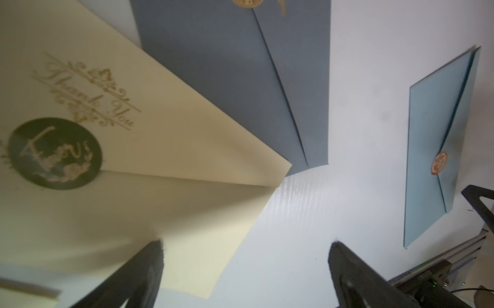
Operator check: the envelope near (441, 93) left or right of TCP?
right
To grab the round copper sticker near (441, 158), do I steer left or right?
right
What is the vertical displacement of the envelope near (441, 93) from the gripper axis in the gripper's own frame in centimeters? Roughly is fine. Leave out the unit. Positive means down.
-6
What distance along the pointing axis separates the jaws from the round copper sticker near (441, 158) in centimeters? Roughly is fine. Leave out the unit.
13
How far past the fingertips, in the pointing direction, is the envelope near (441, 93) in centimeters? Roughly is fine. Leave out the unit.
12
